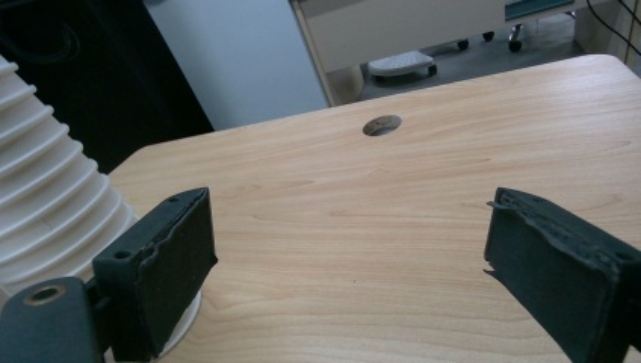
The picture puts point (127, 330) at a depth of 63 mm.
By my estimate, point (526, 282) is 79 mm from the camera.
The estimated depth of point (346, 133) from the camera is 422 mm.
Of point (483, 262) and point (183, 80), the one with the larger depth is point (183, 80).
Relative to the camera, point (596, 194) sits at a depth of 223 mm.
